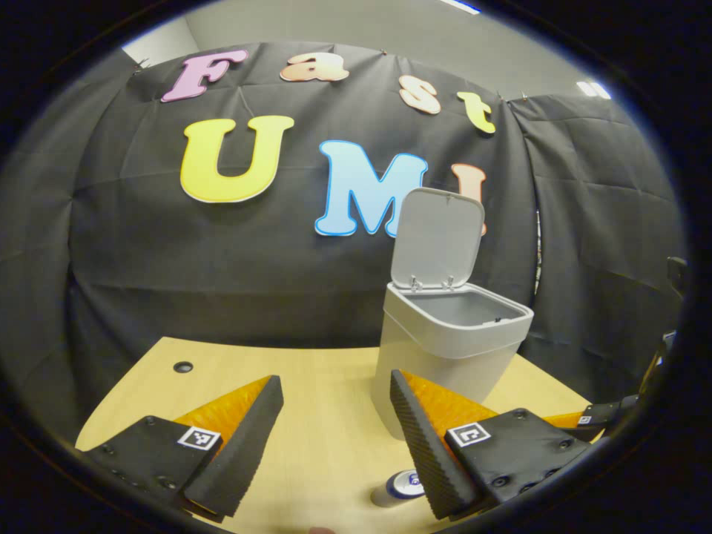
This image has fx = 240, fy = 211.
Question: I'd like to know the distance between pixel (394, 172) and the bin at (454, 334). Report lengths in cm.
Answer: 55.7

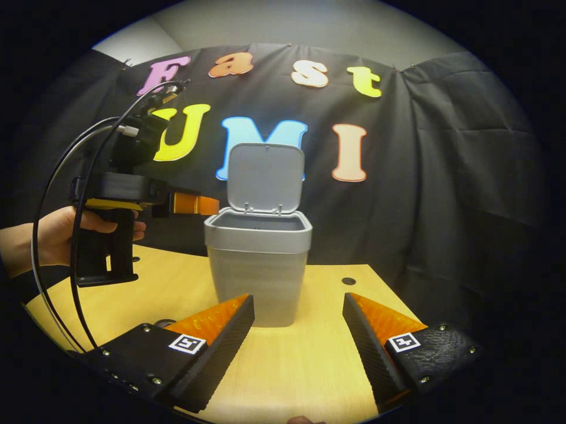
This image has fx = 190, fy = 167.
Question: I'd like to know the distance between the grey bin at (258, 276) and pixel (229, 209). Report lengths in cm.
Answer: 23.1

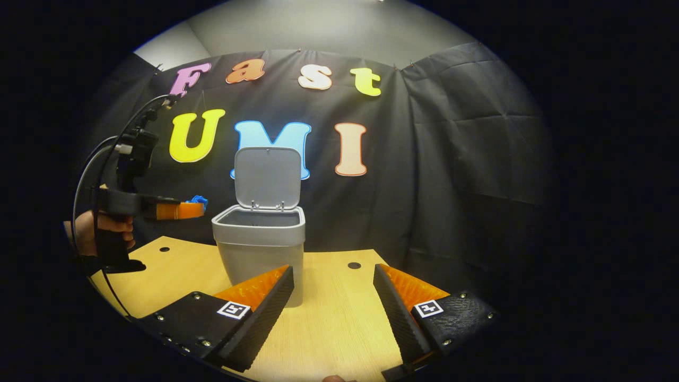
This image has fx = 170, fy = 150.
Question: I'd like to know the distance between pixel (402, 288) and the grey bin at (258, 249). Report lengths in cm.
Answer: 30.0

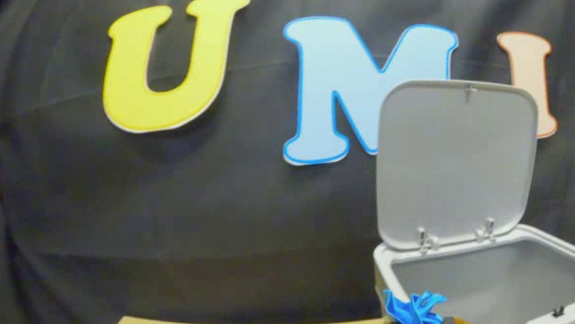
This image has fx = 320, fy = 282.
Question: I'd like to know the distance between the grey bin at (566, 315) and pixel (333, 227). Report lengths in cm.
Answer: 47.2

